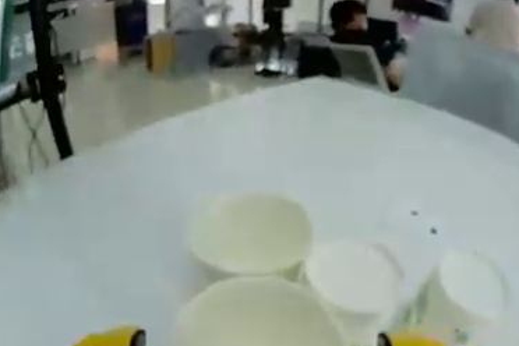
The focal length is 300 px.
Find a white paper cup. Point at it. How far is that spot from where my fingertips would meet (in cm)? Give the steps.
Where the fingertips would meet: at (282, 325), depth ~ 12.8 cm
White paper cup: at (244, 235), depth ~ 16.6 cm
Ahead = object depth - fingertip depth = 16.6 - 12.8 = 3.8 cm
Right of the fingertips ~ -1.9 cm
Down from the fingertips ~ -3.8 cm
Distance = sqrt(ahead**2 + right**2 + down**2) = sqrt(3.8**2 + (-1.9)**2 + (-3.8)**2) = 5.7 cm
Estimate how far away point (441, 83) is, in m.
0.696
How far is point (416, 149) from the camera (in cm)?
46.0
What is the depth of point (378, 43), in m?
1.621
